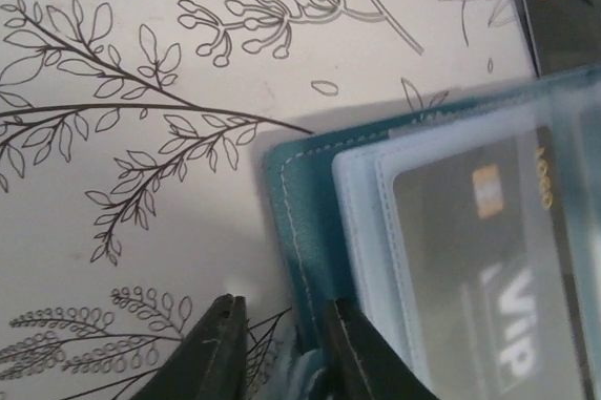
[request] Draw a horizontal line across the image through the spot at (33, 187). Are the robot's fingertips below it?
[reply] yes
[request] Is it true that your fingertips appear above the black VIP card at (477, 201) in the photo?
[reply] no
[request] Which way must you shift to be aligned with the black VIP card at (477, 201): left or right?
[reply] right
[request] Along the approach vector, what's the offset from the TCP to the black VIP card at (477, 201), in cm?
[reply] 1.7
